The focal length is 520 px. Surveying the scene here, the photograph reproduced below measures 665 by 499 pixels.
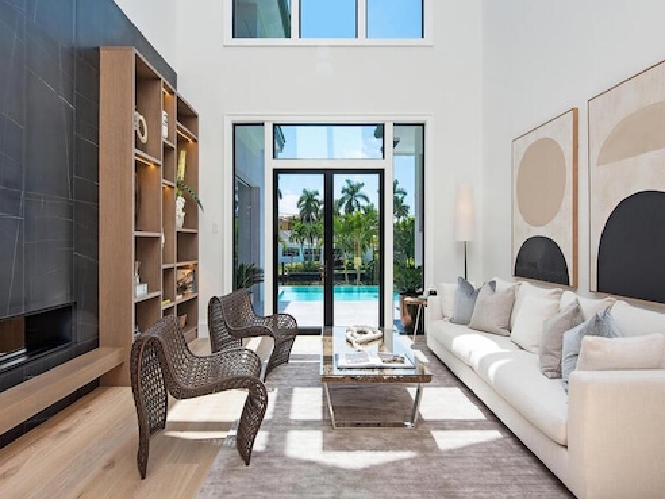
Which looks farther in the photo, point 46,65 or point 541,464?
point 46,65

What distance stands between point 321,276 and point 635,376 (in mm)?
4695

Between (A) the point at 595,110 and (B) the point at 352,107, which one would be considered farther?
(B) the point at 352,107

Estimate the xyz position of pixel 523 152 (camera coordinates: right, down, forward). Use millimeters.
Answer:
(1881, -959, 5137)

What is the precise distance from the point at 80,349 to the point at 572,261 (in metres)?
3.84

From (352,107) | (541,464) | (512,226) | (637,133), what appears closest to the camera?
(541,464)

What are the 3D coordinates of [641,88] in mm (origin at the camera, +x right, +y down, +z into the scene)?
(1931, -1007, 3267)

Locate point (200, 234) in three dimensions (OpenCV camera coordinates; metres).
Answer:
(-1.62, -0.19, 6.41)

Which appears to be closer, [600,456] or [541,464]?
[600,456]

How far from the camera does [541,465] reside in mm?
2722

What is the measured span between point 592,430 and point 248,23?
6015 millimetres

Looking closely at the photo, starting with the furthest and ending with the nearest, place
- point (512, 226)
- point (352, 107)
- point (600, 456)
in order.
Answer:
point (352, 107)
point (512, 226)
point (600, 456)

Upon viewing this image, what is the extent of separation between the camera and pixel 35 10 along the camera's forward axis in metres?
3.21

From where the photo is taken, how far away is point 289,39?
642cm

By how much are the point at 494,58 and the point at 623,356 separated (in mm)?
4450

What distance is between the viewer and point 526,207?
5.09 meters

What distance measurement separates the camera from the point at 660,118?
3.09 metres

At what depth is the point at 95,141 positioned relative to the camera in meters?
4.04

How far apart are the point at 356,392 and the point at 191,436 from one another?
132 centimetres

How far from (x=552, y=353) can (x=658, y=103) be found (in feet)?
5.30

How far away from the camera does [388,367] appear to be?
329 cm

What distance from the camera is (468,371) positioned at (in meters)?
4.02

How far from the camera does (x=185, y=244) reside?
20.6ft
